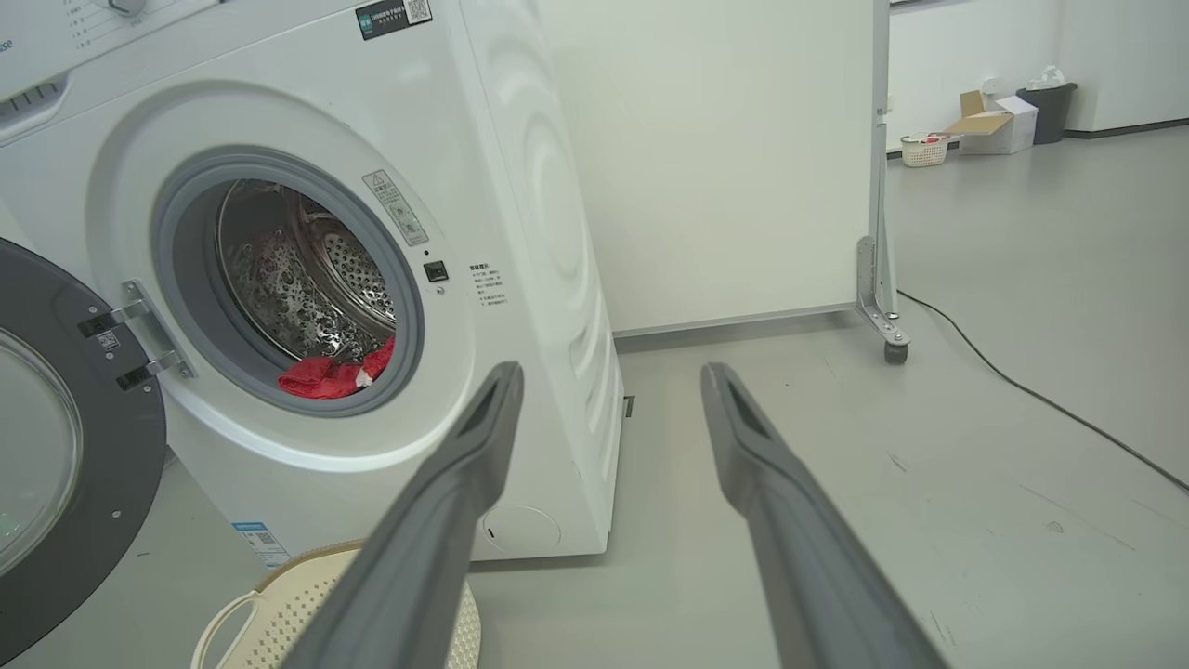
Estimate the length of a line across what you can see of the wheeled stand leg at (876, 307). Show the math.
Real span ≈ 24.7 cm
Endpoints: (857, 251), (896, 363)
Span in pixels = √((896 - 857)² + (363 - 251)²) = 119 px
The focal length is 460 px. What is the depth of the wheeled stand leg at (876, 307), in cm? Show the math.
Distance = focal length · real span / span in pixels = 460 · 24.7 / 119 = 95.5 cm
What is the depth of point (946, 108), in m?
2.374
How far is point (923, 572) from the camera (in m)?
0.525
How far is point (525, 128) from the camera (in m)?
0.515
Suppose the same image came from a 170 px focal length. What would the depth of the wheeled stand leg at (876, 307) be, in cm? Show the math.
Distance = focal length · real span / span in pixels = 170 · 24.7 / 119 = 35.3 cm
